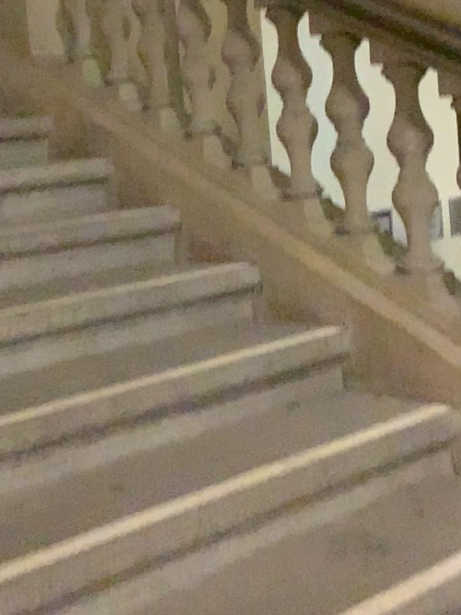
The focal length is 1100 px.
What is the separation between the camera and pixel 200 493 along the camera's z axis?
7.08ft

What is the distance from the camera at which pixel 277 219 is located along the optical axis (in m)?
3.07

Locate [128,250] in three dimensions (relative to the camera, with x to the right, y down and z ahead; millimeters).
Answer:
(-286, -160, 3069)

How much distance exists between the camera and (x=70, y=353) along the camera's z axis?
255 centimetres

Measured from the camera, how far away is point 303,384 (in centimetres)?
274

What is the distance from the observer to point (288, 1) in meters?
2.98

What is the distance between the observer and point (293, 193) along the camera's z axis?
316 centimetres

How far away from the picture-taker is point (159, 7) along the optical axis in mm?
3426

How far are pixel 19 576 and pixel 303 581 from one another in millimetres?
534

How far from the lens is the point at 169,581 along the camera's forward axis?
209 cm

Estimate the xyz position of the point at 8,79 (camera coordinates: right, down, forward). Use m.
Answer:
(-0.79, -0.81, 3.81)

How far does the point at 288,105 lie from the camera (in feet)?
10.2

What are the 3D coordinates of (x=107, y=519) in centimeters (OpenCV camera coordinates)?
(-23, 39, 208)

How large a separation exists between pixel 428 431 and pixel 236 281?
666mm
